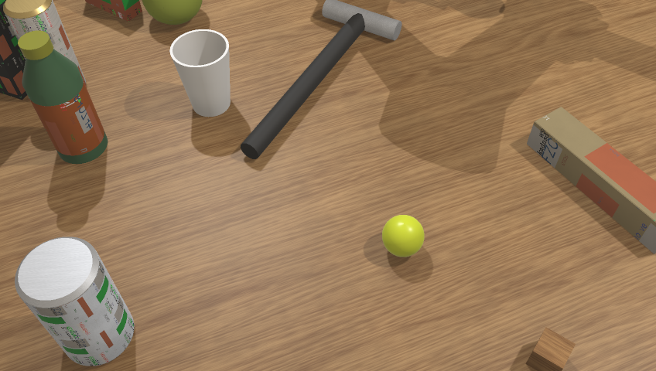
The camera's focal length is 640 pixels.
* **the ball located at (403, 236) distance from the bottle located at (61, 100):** 38 cm
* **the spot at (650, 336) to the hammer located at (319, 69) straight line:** 47 cm
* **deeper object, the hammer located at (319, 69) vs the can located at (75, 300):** The hammer
